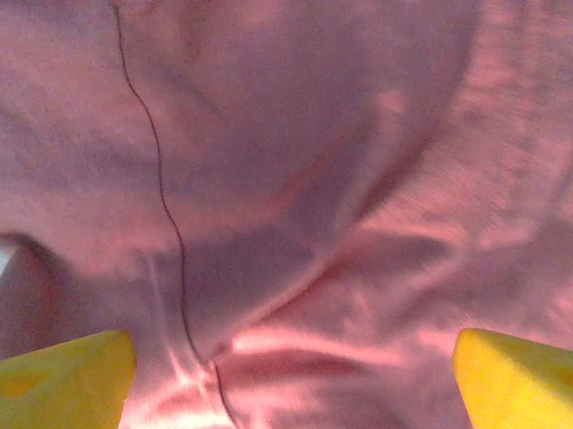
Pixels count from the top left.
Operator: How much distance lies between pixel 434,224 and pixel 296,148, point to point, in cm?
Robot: 6.5 cm
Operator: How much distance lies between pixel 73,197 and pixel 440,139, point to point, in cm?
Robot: 15.4 cm
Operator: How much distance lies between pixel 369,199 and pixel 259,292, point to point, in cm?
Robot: 6.0 cm
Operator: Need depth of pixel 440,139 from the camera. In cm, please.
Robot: 14.1 cm
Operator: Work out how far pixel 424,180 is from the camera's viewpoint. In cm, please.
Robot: 14.3 cm
